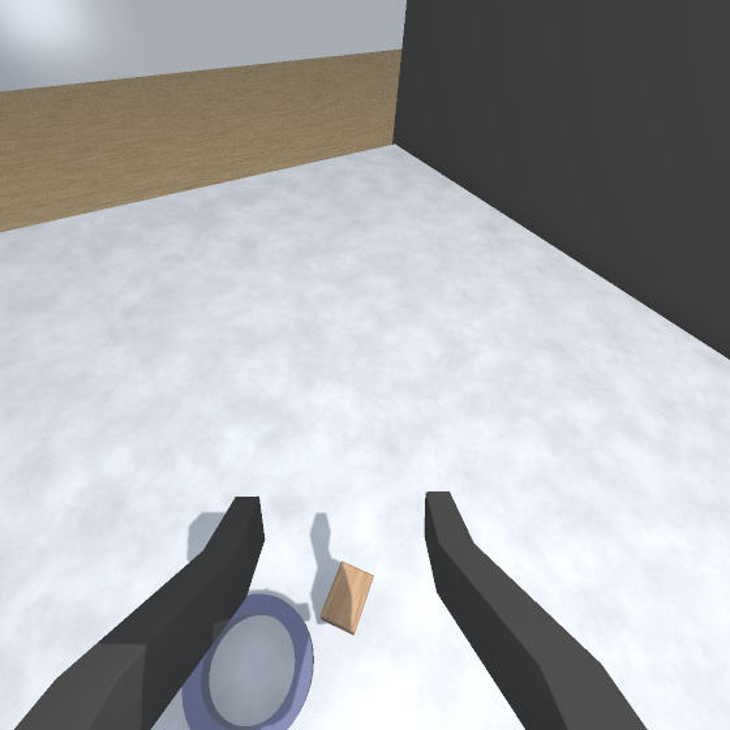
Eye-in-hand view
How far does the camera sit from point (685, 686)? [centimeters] Somewhere near 33.5 centimeters.
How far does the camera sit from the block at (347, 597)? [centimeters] Somewhere near 32.4 centimeters.
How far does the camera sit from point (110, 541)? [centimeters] Somewhere near 38.3 centimeters.
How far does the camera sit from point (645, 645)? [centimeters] Somewhere near 35.2 centimeters.
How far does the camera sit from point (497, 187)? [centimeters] Somewhere near 81.8 centimeters.
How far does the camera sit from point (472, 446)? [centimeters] Somewhere near 47.2 centimeters.
